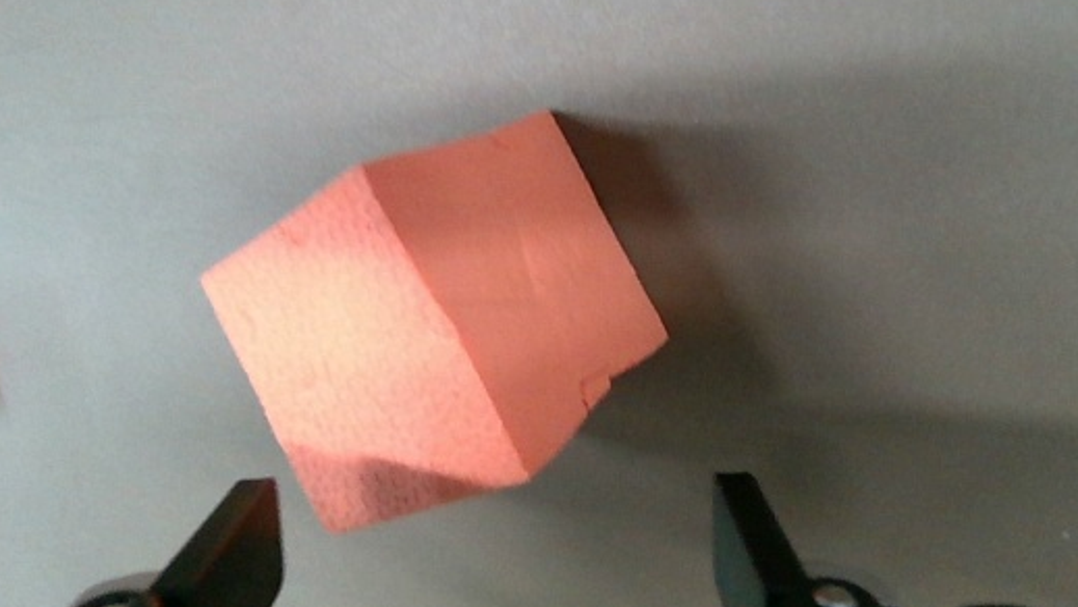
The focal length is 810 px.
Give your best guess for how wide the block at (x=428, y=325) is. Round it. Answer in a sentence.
The block at (x=428, y=325) has a width of 2 in.
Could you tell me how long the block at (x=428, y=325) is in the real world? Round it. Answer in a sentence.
The maximum extent of the block at (x=428, y=325) is roughly 3 in.
